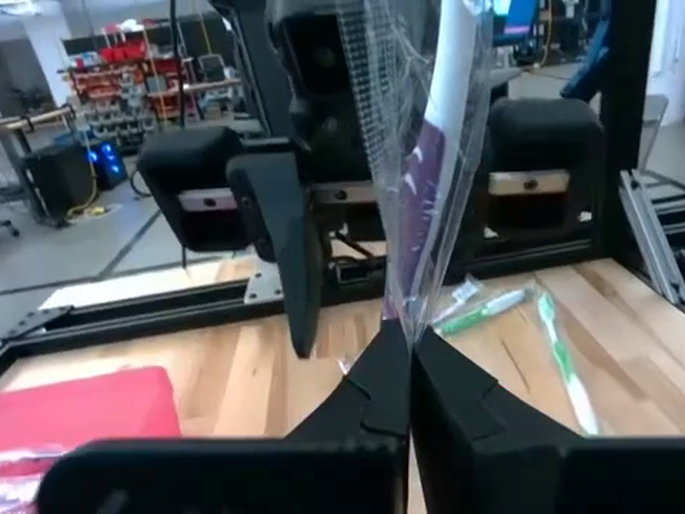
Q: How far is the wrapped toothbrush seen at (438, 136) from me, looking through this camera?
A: 0.10 metres or so.
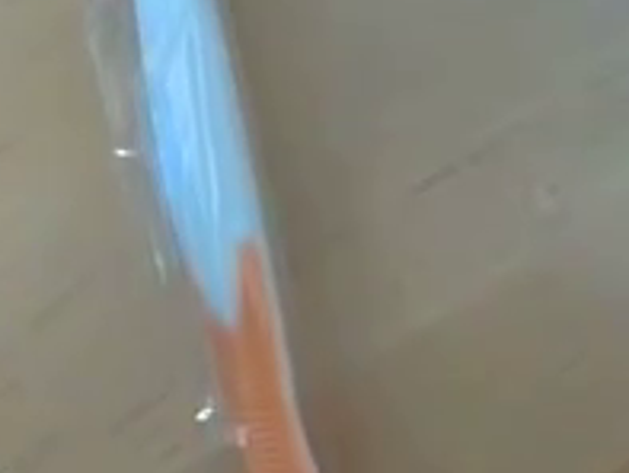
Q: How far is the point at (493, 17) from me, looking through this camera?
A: 0.15 metres or so.
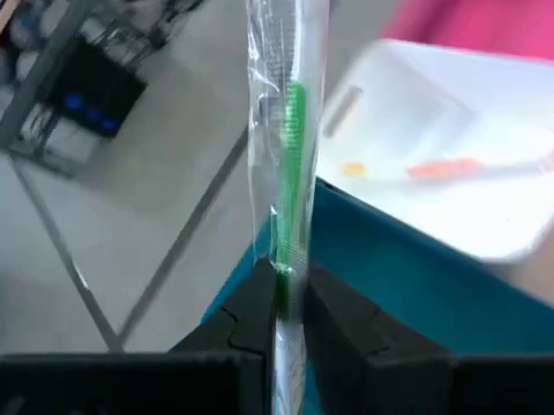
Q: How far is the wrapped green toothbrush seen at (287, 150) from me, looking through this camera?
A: 0.09 metres or so.
